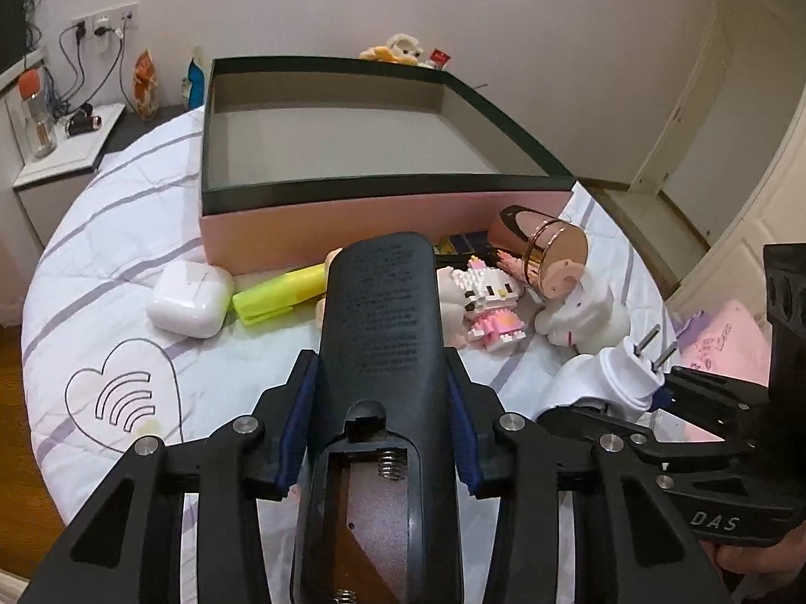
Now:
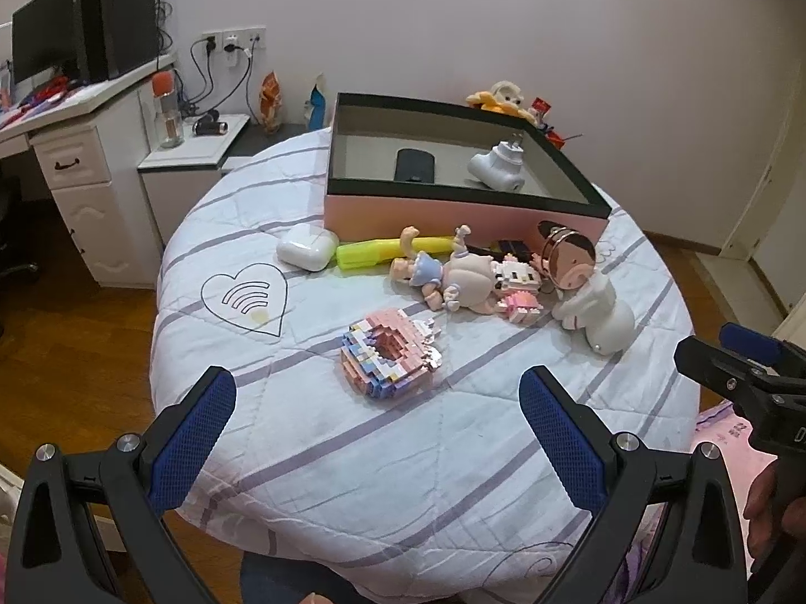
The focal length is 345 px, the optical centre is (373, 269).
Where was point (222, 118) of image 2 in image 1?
[96, 111]
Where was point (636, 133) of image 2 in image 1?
[540, 79]
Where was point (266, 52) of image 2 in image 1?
[139, 30]
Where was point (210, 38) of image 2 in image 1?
[80, 24]
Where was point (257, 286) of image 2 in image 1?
[135, 381]
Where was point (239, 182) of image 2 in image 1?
[92, 204]
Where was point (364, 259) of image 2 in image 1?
[275, 306]
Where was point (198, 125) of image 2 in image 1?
[71, 124]
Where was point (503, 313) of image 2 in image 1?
[478, 342]
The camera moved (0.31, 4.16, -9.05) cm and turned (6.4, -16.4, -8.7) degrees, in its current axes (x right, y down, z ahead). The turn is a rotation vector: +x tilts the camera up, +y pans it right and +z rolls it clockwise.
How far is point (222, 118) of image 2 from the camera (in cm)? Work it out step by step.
Same point in image 1: (96, 111)
Lens distortion: too large to triangulate
Depth: about 113.2 cm
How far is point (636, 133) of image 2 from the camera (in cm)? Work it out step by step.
Same point in image 1: (540, 79)
Lens distortion: too large to triangulate
Depth: about 123.1 cm
